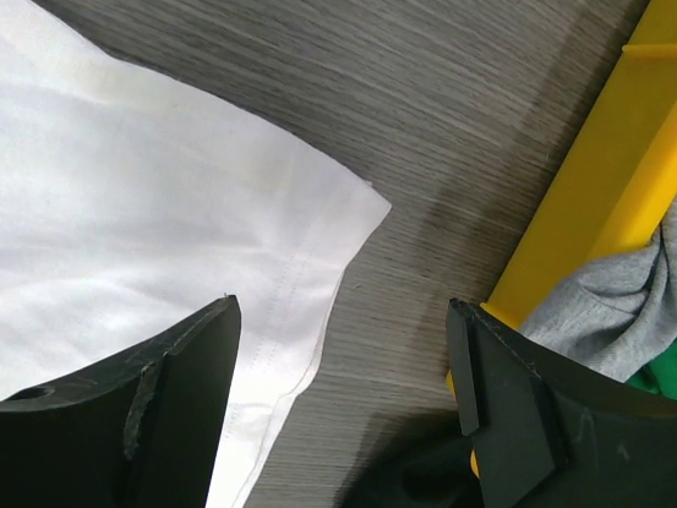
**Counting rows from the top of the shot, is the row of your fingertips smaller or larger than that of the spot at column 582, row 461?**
smaller

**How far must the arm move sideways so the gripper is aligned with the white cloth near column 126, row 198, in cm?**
left 7.6

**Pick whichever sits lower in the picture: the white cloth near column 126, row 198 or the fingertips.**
the fingertips

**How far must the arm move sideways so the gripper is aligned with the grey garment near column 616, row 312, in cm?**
right 8.9

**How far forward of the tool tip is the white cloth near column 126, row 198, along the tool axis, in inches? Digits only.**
1.5

